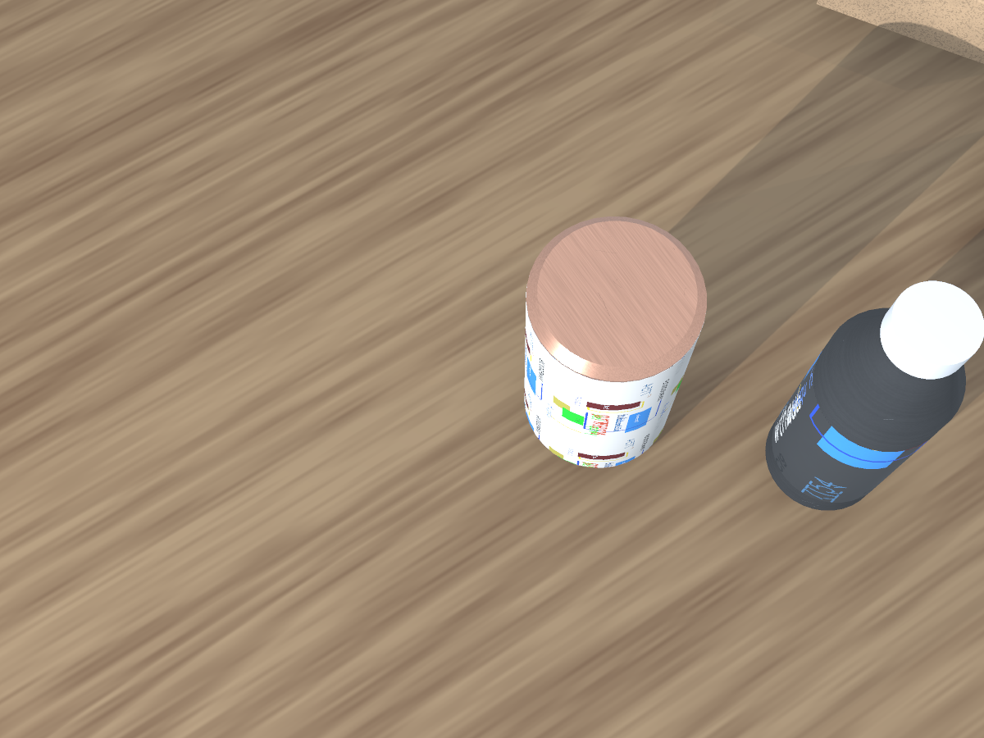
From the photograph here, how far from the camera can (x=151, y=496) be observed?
52.4cm

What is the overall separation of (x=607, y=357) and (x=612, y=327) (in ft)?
0.038

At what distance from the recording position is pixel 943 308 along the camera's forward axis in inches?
15.04

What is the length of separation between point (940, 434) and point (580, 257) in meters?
0.210

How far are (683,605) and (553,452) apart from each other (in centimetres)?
8.7

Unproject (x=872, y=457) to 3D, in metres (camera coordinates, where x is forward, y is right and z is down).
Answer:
(0.437, 0.143, 0.033)

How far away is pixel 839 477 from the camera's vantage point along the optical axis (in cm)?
46.8

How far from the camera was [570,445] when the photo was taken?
1.634 feet

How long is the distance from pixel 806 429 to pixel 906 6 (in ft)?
0.836

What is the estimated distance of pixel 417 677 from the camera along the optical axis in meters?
0.494

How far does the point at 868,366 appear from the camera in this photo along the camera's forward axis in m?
0.403

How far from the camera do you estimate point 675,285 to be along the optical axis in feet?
1.384

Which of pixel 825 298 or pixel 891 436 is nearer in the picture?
pixel 891 436

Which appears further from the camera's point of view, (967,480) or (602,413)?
(967,480)

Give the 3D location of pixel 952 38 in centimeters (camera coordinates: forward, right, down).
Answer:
(58.8, 23.3, -16.7)

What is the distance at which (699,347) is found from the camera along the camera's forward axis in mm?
544

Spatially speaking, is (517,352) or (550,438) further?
(517,352)

